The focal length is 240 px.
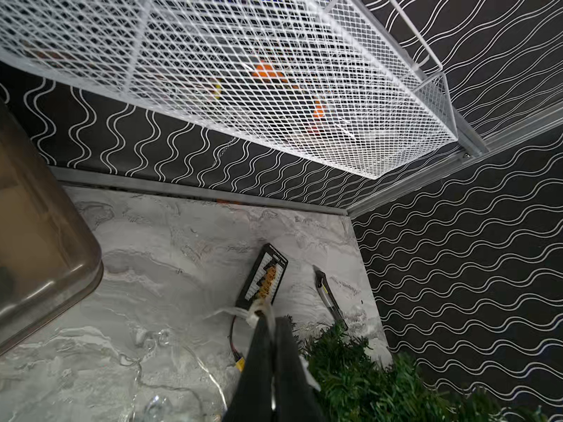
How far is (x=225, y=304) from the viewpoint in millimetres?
448

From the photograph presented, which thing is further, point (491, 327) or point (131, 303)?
point (491, 327)

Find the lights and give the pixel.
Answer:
(256, 313)

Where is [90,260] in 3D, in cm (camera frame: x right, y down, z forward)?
(-14.2, 3.4, 17.4)

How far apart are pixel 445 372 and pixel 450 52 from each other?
72.1cm

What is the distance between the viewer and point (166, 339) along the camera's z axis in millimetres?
369

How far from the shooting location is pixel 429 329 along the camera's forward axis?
698 millimetres

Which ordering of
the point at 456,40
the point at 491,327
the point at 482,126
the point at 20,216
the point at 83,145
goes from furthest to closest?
the point at 491,327, the point at 482,126, the point at 83,145, the point at 456,40, the point at 20,216

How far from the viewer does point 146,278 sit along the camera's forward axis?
380mm

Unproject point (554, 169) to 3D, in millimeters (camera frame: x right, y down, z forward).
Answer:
(607, -87, 535)

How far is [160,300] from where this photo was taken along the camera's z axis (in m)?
0.382

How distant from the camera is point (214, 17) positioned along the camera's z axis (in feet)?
0.357

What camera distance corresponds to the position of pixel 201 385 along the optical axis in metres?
0.380

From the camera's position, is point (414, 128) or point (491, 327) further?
point (491, 327)

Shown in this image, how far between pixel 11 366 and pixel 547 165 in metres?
0.981

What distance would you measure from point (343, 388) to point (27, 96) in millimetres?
467

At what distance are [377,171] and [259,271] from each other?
30.4 centimetres

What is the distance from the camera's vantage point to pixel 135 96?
0.450 ft
